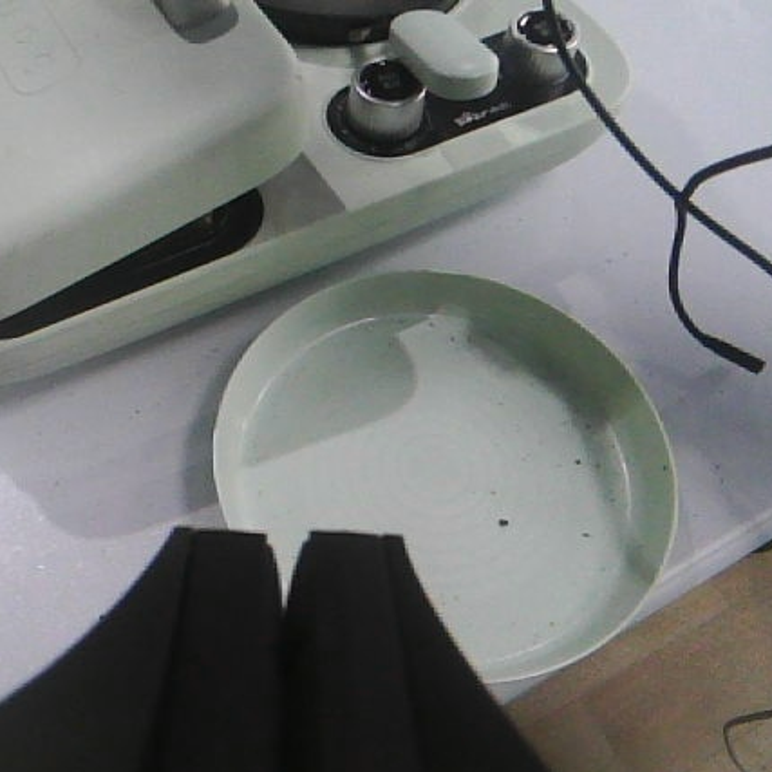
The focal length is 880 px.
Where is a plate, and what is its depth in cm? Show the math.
Location: (434, 407)
Edge pixels: (246, 352), (660, 566)
Span in the image = √((660 - 246)² + (566 - 352)²) = 466 px
Real span ≈ 18.4 cm
Distance = focal length · real span / span in the image = 880 · 18.4 / 466 = 34.7 cm
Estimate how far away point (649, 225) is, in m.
0.451
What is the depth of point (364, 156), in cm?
38.6
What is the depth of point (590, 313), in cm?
42.1
